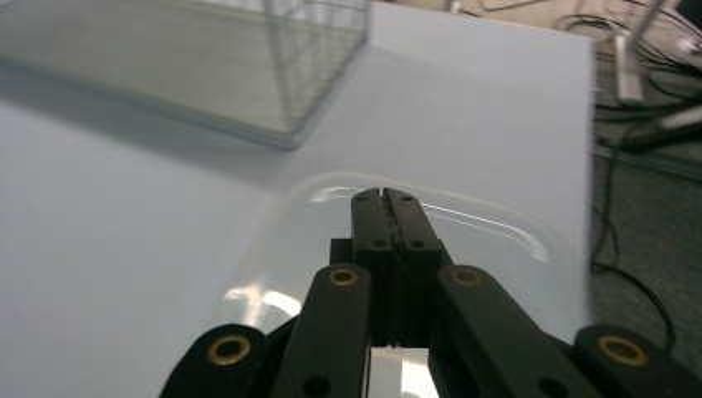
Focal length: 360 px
Query: checking depth order, the point at (668, 219) or the point at (419, 239) nearer the camera?
Result: The point at (419, 239).
Query: checking depth order, the point at (57, 82) or the point at (40, 324) nearer the camera?
Result: The point at (40, 324).
Query: checking depth order, the point at (100, 130) or the point at (673, 22) nearer the camera?
Result: The point at (100, 130).
